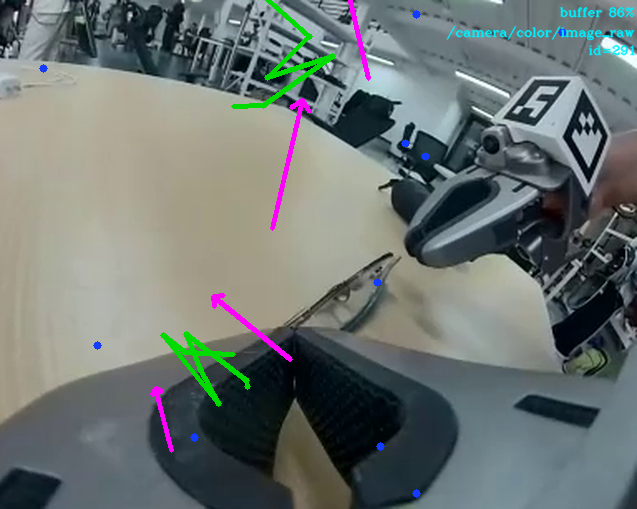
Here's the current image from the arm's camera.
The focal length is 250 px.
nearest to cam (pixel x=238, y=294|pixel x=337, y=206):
pixel x=238, y=294
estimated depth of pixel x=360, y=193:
436 mm
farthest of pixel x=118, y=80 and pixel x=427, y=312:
pixel x=118, y=80
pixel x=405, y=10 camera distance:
3037 mm
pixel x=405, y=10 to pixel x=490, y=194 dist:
5218 mm
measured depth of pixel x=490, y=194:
182 mm
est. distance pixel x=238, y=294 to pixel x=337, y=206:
223 mm
